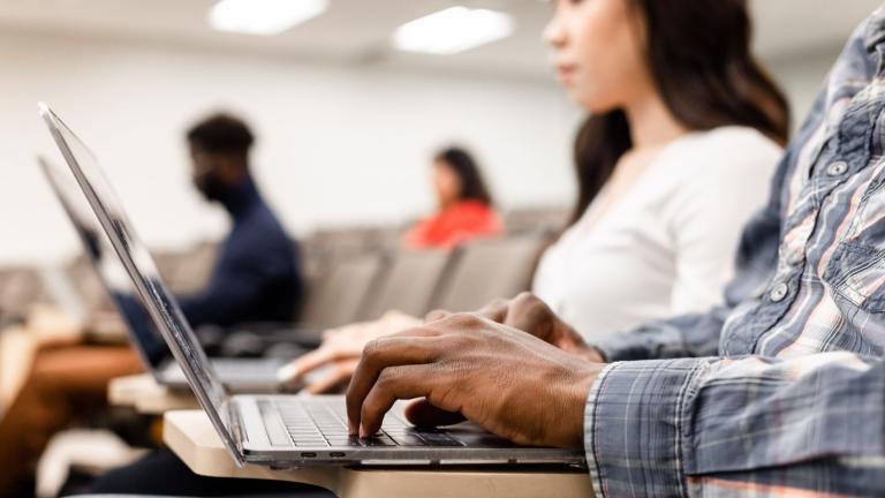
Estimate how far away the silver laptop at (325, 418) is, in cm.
58.7
